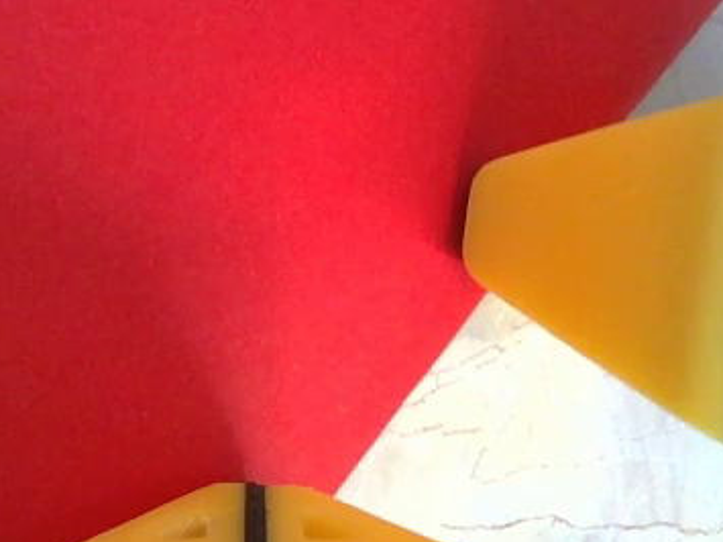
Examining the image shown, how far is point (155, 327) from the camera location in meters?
0.083

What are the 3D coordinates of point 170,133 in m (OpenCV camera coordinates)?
(-0.019, -0.014, 0.079)

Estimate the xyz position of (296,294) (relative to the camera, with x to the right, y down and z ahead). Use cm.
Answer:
(-0.8, 0.3, 9.4)

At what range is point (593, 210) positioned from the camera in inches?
3.56

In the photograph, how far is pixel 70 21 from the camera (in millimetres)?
70

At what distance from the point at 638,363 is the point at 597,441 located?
62mm

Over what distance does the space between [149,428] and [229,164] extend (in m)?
0.030

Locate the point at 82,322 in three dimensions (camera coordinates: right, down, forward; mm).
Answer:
(-28, 5, 77)

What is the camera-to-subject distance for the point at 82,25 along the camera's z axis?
71 millimetres

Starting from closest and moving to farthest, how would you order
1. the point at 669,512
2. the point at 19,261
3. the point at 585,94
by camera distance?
the point at 19,261, the point at 585,94, the point at 669,512

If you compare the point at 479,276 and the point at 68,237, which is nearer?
the point at 68,237

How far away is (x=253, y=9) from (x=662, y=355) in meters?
0.054

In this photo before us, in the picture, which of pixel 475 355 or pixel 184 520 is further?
pixel 475 355

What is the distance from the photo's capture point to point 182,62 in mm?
78

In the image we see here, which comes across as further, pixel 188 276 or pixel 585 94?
pixel 585 94

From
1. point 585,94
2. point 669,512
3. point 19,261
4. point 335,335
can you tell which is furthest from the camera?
point 669,512

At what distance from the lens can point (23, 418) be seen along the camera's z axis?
7.5 cm

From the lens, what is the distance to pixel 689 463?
0.548ft

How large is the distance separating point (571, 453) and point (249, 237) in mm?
77

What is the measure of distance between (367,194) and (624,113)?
53mm

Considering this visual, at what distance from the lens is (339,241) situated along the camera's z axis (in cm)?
9.7

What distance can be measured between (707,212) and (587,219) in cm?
1.4

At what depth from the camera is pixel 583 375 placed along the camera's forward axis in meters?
0.137
